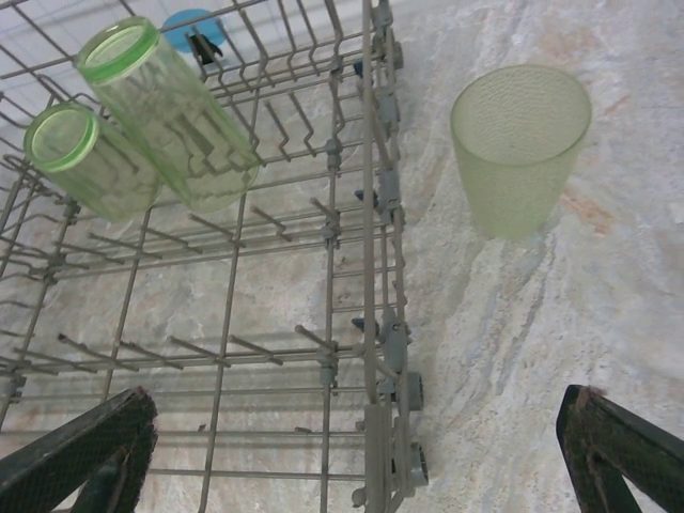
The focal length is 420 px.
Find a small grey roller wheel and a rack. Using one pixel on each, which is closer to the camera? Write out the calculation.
Small grey roller wheel: at (419, 465), depth ≈ 26.1 cm
Rack: at (276, 373), depth ≈ 34.6 cm
Depths: 26.1 < 34.6
Closer to the camera: small grey roller wheel
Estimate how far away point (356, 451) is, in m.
0.302
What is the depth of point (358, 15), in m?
0.522
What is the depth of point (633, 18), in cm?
39.1
